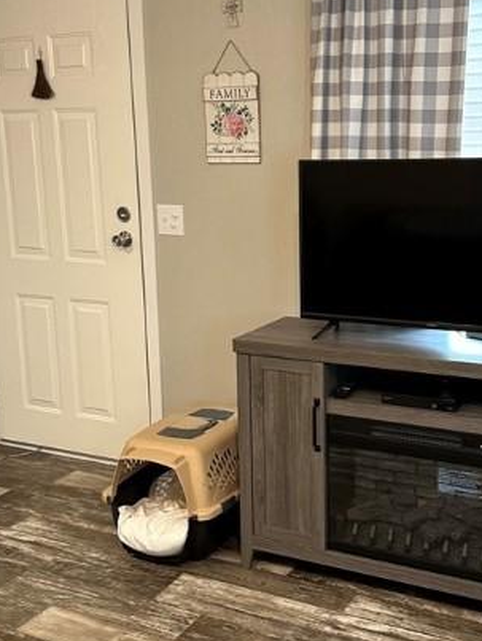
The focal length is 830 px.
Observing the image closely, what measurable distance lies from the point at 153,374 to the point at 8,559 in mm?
988

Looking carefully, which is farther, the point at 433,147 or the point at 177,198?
the point at 177,198

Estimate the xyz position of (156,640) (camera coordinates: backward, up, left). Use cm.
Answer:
(-249, -95, 25)

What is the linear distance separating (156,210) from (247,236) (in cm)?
44

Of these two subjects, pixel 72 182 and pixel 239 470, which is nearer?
pixel 239 470

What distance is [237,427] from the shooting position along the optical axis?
2.94 meters

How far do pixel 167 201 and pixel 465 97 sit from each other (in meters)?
1.29

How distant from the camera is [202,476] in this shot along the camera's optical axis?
2897mm

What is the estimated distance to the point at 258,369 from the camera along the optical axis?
275cm

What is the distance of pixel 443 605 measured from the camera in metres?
2.61

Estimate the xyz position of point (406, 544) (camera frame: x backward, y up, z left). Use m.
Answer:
(-2.66, -0.72, -0.53)

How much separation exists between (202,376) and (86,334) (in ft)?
2.03

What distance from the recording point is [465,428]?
8.11ft

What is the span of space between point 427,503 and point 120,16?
2.25 m

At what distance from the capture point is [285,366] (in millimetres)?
2702

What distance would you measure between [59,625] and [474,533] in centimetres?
131

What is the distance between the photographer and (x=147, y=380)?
12.1ft

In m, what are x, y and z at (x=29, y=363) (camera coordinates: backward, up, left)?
(-4.02, -0.20, 1.01)

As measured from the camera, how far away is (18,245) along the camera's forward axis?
12.8 feet

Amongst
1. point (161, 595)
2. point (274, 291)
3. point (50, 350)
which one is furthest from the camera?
point (50, 350)

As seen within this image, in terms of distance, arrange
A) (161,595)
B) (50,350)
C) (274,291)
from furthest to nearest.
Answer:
(50,350) > (274,291) > (161,595)

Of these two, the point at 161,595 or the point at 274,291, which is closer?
the point at 161,595

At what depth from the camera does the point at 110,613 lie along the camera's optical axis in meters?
2.65
